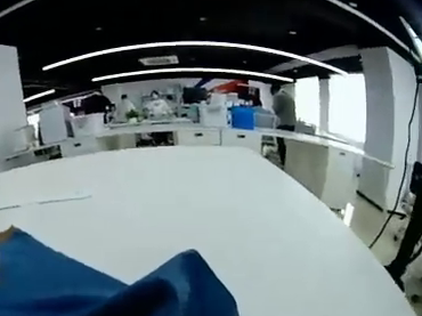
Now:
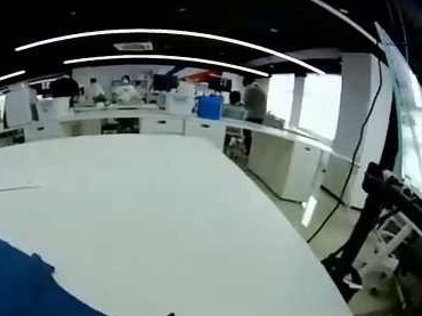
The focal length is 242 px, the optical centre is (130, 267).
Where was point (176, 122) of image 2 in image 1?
[212, 134]
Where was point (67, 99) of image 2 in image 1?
[101, 115]
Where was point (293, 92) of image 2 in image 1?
[320, 96]
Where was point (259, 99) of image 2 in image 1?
[288, 106]
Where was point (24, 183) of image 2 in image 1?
[71, 194]
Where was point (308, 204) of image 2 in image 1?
[346, 211]
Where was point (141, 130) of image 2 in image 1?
[178, 143]
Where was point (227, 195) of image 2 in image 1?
[283, 202]
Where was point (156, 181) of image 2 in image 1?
[211, 190]
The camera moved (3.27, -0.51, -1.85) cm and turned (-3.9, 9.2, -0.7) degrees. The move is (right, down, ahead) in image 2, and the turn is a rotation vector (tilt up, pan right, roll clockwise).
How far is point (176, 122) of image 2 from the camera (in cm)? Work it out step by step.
Match in image 1: (212, 134)
Lens distortion: too large to triangulate
Depth by eye ≈ 192.7 cm
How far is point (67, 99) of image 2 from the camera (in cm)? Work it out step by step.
Match in image 1: (101, 115)
Lens distortion: too large to triangulate
Depth by eye ≈ 207.5 cm
